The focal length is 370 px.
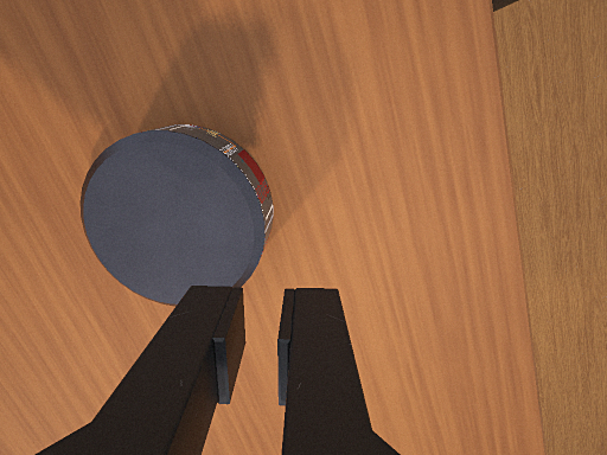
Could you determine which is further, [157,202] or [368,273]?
[368,273]

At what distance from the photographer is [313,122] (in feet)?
0.584

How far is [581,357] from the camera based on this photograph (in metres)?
1.303

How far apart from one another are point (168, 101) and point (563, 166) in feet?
4.011

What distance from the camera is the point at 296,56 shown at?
6.62 inches

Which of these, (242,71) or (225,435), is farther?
(225,435)

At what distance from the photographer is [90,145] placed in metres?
0.190

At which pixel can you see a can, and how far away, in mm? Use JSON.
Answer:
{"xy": [177, 211], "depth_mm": 161}

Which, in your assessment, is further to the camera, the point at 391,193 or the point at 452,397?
the point at 452,397

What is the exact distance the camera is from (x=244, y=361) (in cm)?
23.2

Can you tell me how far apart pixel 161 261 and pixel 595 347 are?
160.1 centimetres

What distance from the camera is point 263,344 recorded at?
22.6 cm

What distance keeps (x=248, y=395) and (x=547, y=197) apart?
117.7 centimetres

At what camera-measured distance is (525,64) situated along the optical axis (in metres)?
0.992

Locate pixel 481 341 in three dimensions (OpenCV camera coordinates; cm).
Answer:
(10.3, 6.6, 21.5)

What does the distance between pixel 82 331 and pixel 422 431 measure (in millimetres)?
227

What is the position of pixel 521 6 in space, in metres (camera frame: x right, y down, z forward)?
(0.554, -0.563, 0.946)

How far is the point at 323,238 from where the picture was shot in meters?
0.199
